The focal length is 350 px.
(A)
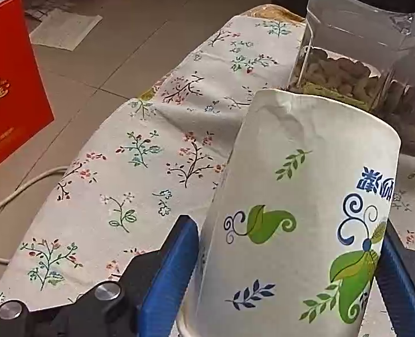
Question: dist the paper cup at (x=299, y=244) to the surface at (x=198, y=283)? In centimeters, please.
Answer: about 3.5 cm

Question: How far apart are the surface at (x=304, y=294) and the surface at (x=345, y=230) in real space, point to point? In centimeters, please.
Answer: about 1.9 cm

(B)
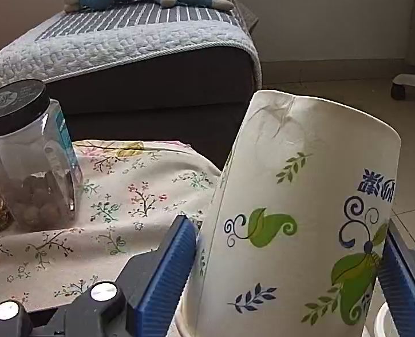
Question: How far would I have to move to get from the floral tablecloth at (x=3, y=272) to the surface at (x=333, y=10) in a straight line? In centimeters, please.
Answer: about 127.1 cm

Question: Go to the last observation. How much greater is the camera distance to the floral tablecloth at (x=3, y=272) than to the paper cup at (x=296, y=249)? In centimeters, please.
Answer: about 26.6 cm

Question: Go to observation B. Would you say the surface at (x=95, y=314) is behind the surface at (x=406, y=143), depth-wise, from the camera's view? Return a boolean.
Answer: false

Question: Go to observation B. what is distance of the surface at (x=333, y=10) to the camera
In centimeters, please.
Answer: about 115.2 cm

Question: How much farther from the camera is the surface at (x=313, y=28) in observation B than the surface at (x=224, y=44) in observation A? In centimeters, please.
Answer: 78.5 cm

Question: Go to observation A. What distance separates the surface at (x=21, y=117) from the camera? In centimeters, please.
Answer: about 60.9 cm

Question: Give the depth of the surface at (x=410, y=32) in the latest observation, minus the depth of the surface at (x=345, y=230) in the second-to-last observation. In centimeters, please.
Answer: 108.7 cm

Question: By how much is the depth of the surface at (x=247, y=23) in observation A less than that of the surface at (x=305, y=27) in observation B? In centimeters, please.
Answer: 75.4 cm

